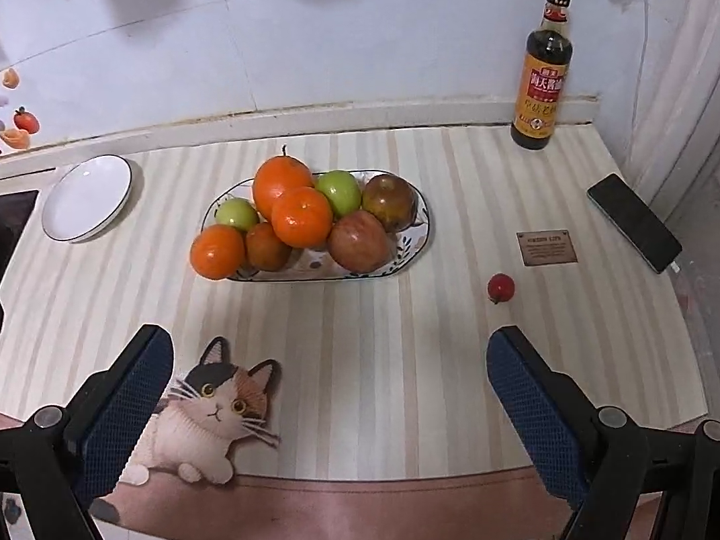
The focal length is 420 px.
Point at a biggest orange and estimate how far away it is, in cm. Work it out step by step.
Position in the image: (281, 174)
Edges: (254, 201), (302, 163)
Size in the image = sqrt((302 - 254)^2 + (201 - 163)^2) = 61 px
Actual size: about 7.2 cm
Depth = focal length * actual size / size in the image = 420 * 7.2 / 61 = 49.6 cm
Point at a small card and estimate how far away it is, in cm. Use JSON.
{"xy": [541, 247], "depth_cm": 46.1}
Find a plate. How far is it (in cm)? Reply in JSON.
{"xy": [90, 196], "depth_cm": 60.4}
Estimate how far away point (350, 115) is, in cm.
60.6
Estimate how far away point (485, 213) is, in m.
0.50
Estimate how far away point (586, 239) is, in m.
0.46
